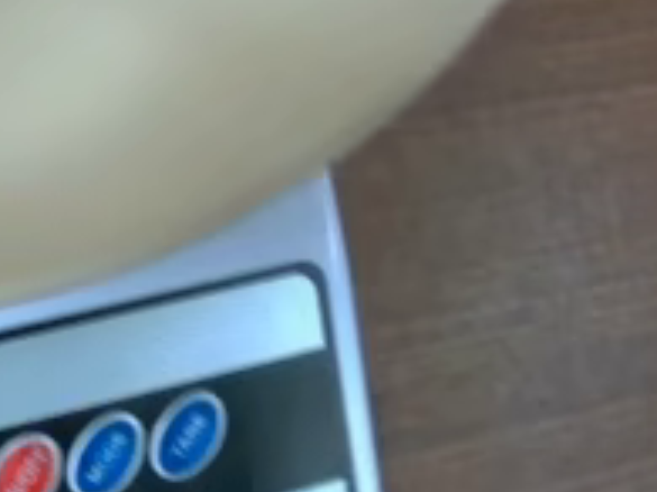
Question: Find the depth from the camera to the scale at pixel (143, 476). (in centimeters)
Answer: ~17.3 cm

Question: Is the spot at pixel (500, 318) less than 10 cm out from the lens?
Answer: No

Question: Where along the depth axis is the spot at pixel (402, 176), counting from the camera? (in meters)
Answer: ~0.219 m

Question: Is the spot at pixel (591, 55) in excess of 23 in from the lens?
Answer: No

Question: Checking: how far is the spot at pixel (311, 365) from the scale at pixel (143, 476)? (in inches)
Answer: ~1.3 in

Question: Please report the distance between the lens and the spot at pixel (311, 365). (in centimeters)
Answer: ~18.6 cm

